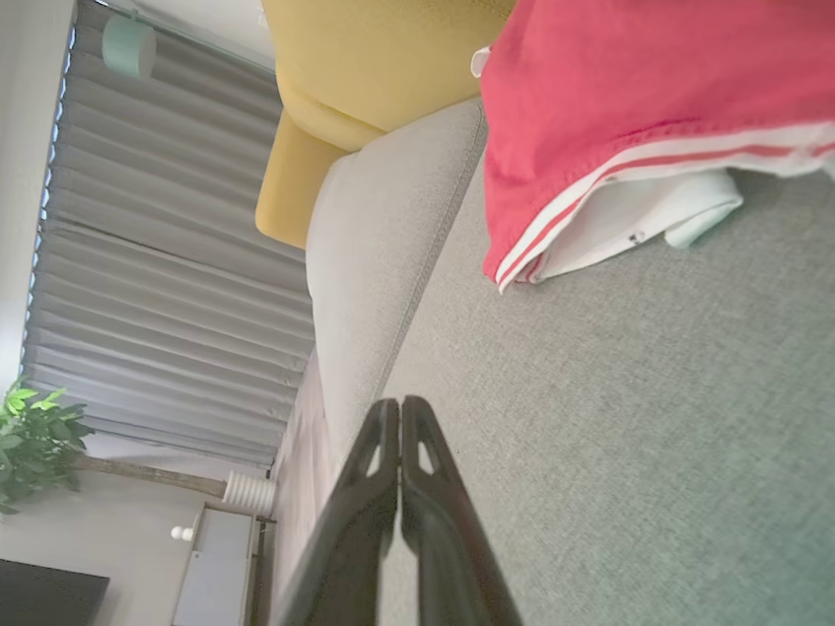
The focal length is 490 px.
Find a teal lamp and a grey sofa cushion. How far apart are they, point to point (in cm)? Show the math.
Teal lamp: at (129, 45), depth ≈ 261.9 cm
Grey sofa cushion: at (357, 304), depth ≈ 73.0 cm
Difference in the image plane ≈ 222.1 cm
Depth difference = 261.9 − 73.0 = 188.9 cm
Total distance = √(difference in the image plane² + depth difference²) = √(222.1² + 188.9²) = 291.6 cm
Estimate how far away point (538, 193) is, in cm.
19.9
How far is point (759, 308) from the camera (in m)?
0.135
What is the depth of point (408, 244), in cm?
61.2
